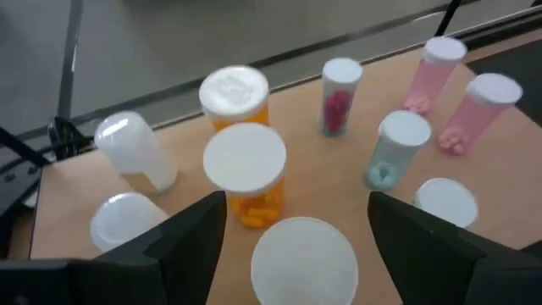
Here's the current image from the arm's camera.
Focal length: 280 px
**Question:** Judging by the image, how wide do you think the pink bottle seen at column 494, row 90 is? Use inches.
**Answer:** 1.0 inches.

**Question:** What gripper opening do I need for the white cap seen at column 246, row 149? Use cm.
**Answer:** 4.4 centimeters.

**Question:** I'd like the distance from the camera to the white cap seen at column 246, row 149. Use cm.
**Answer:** 14.9 centimeters.

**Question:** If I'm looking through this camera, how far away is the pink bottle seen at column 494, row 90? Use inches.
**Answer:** 6.6 inches.

